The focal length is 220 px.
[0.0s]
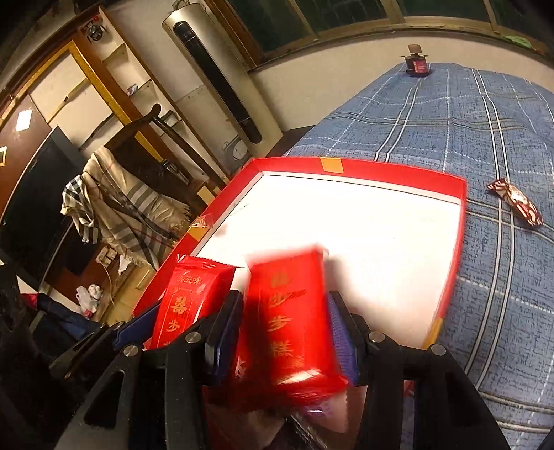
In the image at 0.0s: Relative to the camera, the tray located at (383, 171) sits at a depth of 181 millimetres.
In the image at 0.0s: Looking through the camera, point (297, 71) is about 1388 millimetres away.
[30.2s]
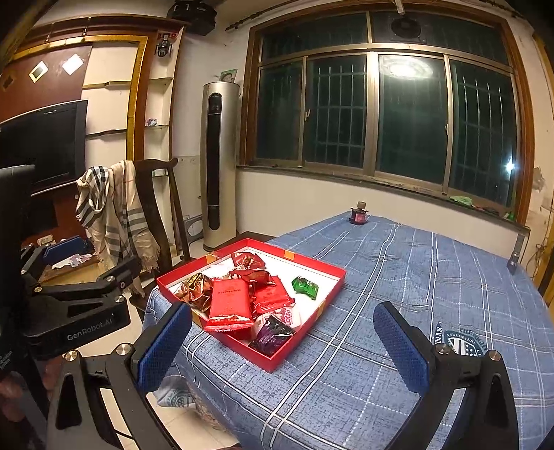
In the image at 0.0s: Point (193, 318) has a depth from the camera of 114 millimetres.
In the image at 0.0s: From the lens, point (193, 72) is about 1425 millimetres away.
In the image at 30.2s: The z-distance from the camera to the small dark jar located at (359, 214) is 814 millimetres.
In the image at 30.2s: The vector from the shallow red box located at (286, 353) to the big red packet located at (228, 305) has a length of 98 millimetres.
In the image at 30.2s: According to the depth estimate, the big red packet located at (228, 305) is 274 millimetres from the camera.
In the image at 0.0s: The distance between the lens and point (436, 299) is 110 millimetres.
